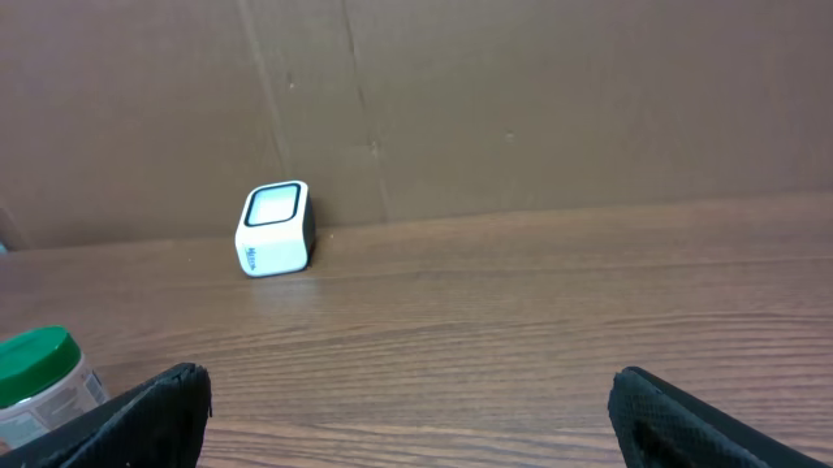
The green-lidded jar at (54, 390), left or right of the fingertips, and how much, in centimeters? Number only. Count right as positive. -27.5
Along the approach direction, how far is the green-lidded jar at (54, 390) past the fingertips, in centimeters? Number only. 16.6
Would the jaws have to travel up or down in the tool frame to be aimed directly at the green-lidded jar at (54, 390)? down
